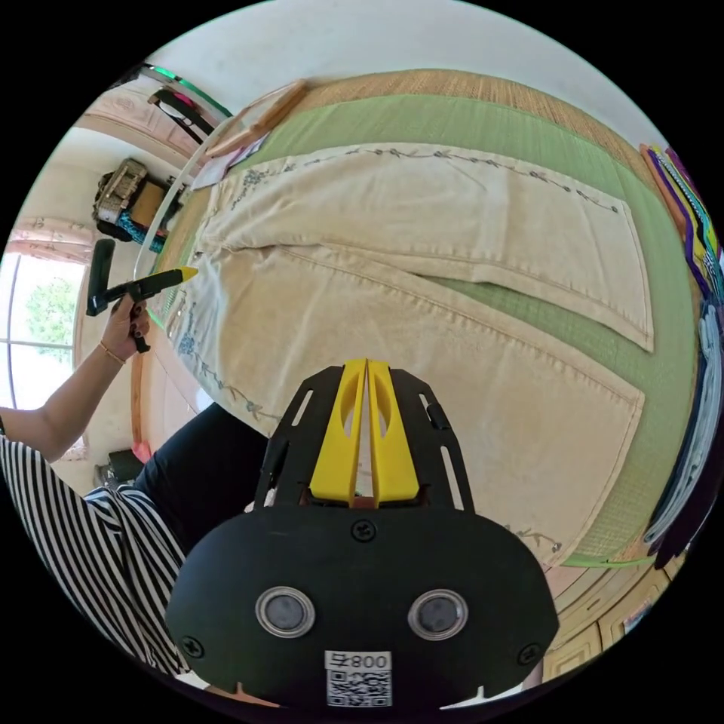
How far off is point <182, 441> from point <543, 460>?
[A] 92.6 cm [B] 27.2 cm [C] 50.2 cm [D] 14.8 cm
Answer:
C
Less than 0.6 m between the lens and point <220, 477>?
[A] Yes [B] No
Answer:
A
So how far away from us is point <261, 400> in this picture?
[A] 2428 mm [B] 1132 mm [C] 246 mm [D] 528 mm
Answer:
C
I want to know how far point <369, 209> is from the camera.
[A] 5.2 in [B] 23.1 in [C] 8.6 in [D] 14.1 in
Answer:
C
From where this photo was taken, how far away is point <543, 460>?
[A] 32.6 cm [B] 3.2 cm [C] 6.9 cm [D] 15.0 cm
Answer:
D
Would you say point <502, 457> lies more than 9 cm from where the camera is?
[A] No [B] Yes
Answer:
B
